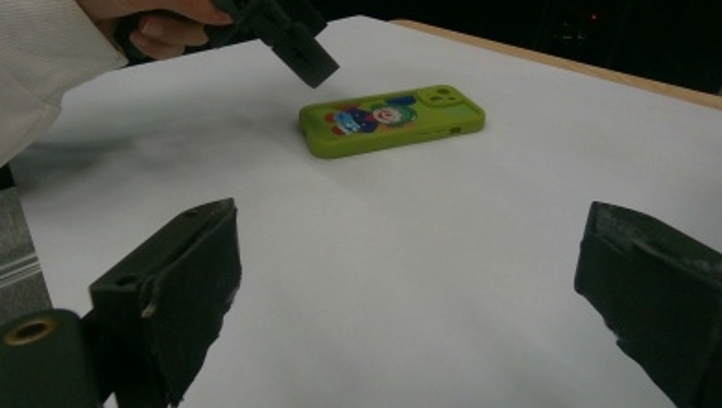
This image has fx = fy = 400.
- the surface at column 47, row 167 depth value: 0.321 m
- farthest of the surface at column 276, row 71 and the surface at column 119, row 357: the surface at column 276, row 71
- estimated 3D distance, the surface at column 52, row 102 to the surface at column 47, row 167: 0.084 m
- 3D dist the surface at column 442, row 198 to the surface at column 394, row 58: 0.284 m
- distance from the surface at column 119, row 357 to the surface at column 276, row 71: 0.436 m
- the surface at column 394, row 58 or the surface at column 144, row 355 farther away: the surface at column 394, row 58
